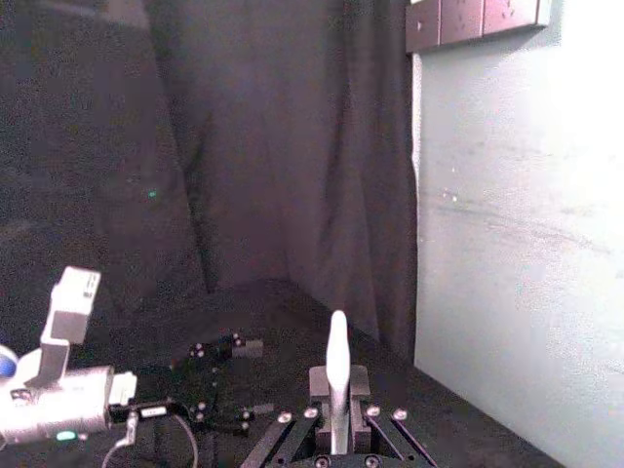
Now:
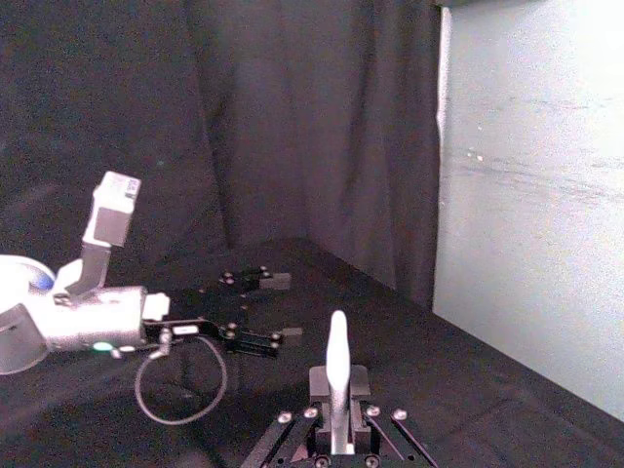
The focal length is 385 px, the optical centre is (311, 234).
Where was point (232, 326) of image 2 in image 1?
[201, 406]
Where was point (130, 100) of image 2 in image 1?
[103, 152]
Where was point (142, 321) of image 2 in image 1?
[108, 406]
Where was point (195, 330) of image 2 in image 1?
[164, 411]
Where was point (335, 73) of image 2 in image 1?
[311, 118]
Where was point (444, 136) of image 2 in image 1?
[419, 176]
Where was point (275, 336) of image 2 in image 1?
[245, 415]
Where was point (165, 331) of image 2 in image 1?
[132, 415]
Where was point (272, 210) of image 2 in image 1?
[251, 252]
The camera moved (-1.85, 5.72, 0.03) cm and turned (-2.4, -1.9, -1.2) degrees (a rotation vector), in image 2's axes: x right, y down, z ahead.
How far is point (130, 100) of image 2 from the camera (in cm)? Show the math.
Match in image 1: (103, 152)
Lens distortion: small
Corrected for the turn = (103, 152) rotated by (2.4, 1.9, 1.2) degrees = (119, 132)
Disparity in y = 132 − 100 = 32 px
Pixels from centre = 132 − 234 = -102 px
Depth = (focal length × move down − pixels from centre × move ahead) ÷ disparity = (385 × 5.72 − (-102) × 0.03) ÷ 32 = (2202.2 − (-3.06)) ÷ 32 = 2205.26 ÷ 32 = 68.9 cm
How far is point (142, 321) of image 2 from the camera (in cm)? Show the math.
Match in image 1: (108, 406)
Lens distortion: small
Corrected for the turn = (108, 406) rotated by (2.4, 1.9, 1.2) degrees = (124, 380)
Disparity in y = 380 − 321 = 59 px
Pixels from centre = 380 − 234 = 146 px
Depth = (focal length × move down − pixels from centre × move ahead) ÷ disparity = (385 × 5.72 − 146 × 0.03) ÷ 59 = (2202.2 − 4.38) ÷ 59 = 2197.82 ÷ 59 = 37.3 cm
